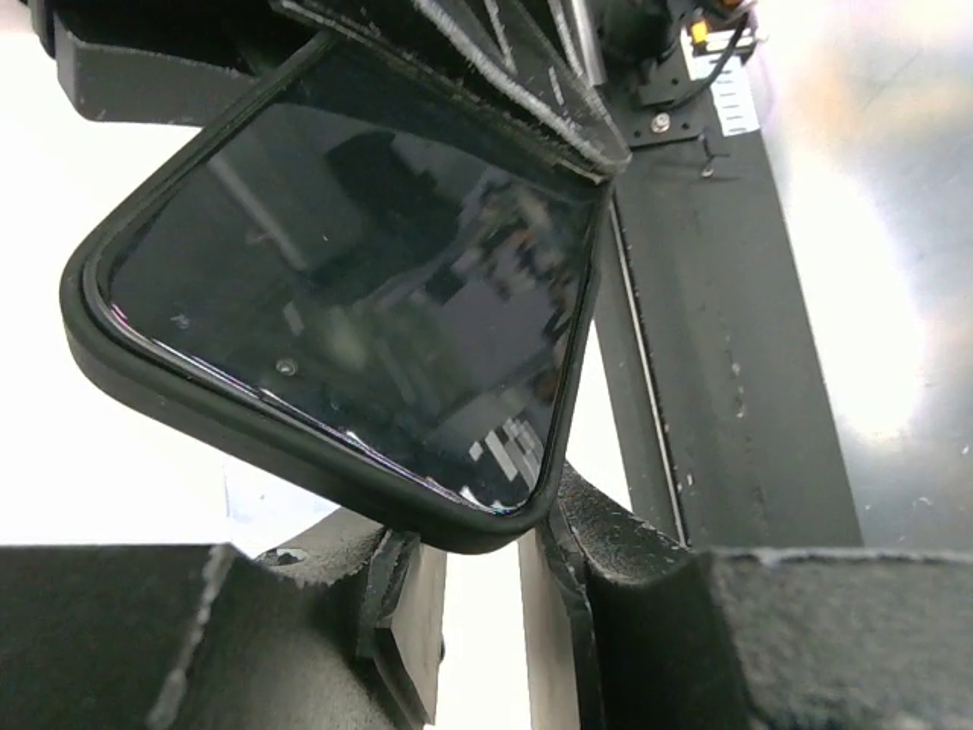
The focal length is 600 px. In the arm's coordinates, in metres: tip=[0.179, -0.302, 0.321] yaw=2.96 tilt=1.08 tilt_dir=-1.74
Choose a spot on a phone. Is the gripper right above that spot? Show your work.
Phone: at (342, 292)
Spot straight below the gripper: (487, 442)
Error right in the image ≈ -0.021 m
Error up in the image ≈ 0.018 m
Image right, in the arm's axes = (cos(yaw), sin(yaw)) = (cos(2.96), sin(2.96)) = (-0.984, 0.181)
Image up, in the arm's axes = (-sin(yaw), cos(yaw)) = (-0.181, -0.984)
Move = error right × image right + error up × image up = -0.021 × (-0.984, 0.181) + 0.018 × (-0.181, -0.984) = (0.017, -0.022) m
Goal = tip + move = (0.179, -0.302) + (0.017, -0.022) = (0.196, -0.324) m
Length of the move = √(0.017² + (-0.022)²) = 0.028 m
Lined up (within 0.02 m)? 0.028 ≥ 0.02, so no
